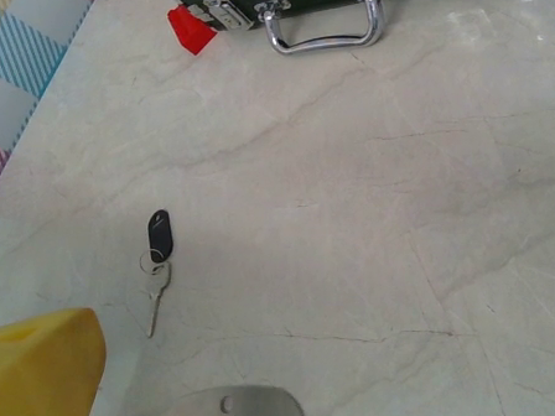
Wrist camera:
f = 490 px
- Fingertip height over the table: 15.4 cm
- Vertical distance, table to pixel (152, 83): 0.0 cm
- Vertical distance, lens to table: 23.8 cm
